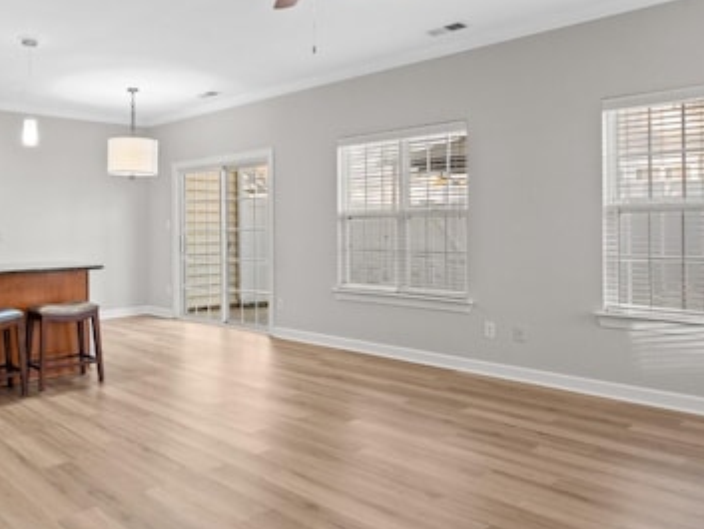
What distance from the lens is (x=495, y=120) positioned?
5190 mm

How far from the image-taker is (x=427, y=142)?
18.5ft

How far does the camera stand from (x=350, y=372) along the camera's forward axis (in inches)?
207

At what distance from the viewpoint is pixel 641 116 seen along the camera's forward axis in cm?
464

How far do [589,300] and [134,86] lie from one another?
4.79 metres

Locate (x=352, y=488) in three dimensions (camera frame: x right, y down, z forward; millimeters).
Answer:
(-19, 1038, 2965)

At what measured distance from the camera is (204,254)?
308 inches

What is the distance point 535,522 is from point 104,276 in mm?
6605

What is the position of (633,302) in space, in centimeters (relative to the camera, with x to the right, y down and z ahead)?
(191, 26, 473)

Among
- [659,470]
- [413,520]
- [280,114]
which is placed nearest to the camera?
[413,520]

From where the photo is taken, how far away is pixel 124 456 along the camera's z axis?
10.5 feet

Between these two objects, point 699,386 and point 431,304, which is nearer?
point 699,386

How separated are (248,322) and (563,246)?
12.6ft

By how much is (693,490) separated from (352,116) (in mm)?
4106

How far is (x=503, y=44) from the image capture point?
16.8ft

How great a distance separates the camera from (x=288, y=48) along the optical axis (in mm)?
5326

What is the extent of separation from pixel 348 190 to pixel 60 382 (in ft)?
10.5

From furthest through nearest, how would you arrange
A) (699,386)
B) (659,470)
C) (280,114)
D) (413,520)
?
1. (280,114)
2. (699,386)
3. (659,470)
4. (413,520)

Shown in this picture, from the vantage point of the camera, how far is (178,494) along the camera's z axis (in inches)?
109

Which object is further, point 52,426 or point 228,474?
point 52,426

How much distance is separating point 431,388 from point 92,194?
526 cm

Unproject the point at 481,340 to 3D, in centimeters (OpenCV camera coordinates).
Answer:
(101, 61, 535)
